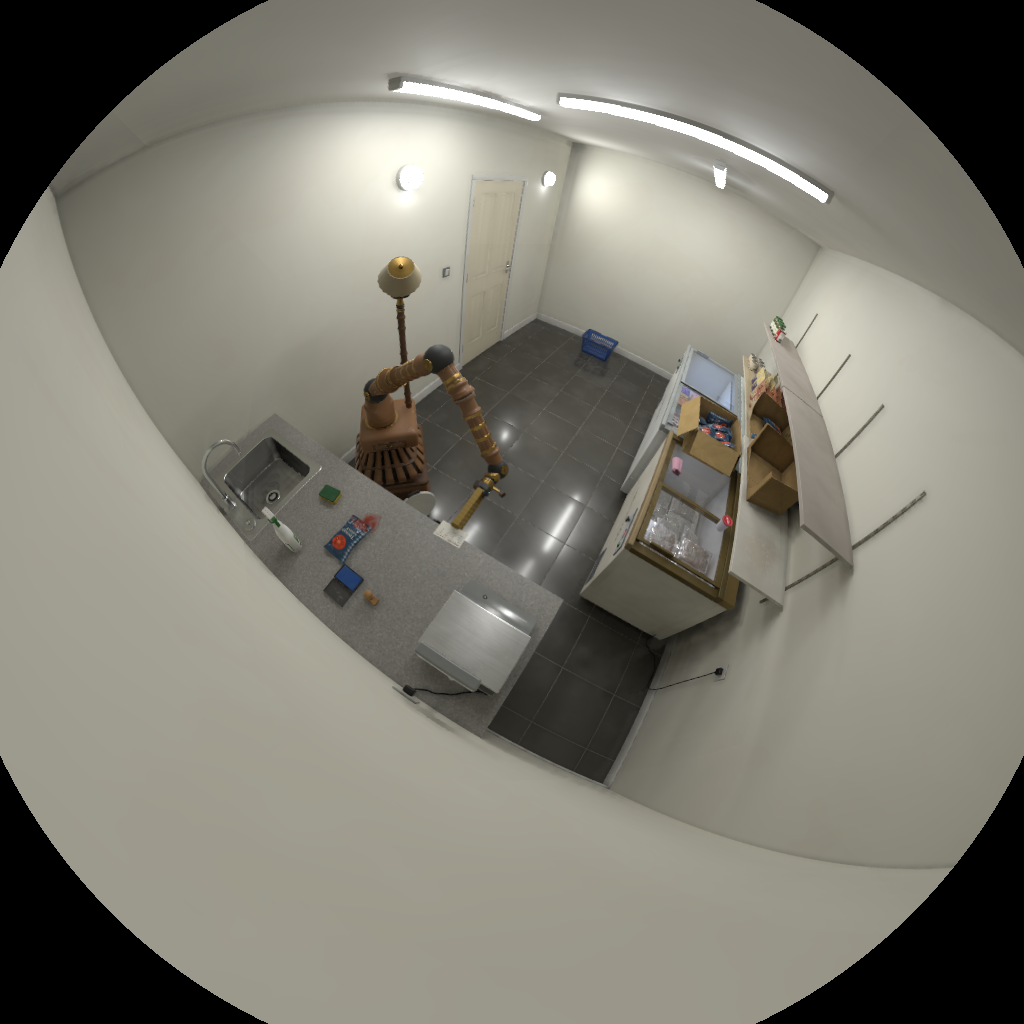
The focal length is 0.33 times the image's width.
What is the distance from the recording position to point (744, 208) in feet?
6.20

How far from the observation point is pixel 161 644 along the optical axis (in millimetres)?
104

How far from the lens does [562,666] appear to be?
2.02m

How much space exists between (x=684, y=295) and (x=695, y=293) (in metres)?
0.14

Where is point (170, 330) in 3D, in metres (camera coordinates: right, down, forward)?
(-1.516, -0.806, 0.808)

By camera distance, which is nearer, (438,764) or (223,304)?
(438,764)

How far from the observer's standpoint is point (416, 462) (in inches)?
85.04

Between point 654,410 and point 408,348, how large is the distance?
268.2cm

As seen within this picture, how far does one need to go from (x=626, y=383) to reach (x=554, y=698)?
3441mm

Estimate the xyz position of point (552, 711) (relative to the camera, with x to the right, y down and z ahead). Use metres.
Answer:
(0.250, 1.231, 1.854)

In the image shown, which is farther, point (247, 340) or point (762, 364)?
point (762, 364)

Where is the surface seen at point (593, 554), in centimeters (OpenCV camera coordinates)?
(60.4, 31.5, 247.4)

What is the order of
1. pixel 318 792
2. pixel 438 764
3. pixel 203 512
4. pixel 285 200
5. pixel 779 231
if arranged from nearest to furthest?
pixel 318 792, pixel 438 764, pixel 203 512, pixel 285 200, pixel 779 231

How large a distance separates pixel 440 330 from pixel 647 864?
10.968 feet

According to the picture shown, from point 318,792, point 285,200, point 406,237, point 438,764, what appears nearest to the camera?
point 318,792

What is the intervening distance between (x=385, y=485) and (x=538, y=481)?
3.996 ft

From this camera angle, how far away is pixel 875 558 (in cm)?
70.8

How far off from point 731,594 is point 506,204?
11.680 ft

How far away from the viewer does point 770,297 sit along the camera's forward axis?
8.032 feet

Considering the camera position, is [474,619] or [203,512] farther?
[474,619]

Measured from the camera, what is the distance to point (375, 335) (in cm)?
210.5

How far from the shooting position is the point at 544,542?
2474 millimetres

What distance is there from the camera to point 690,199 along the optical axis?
7.031ft
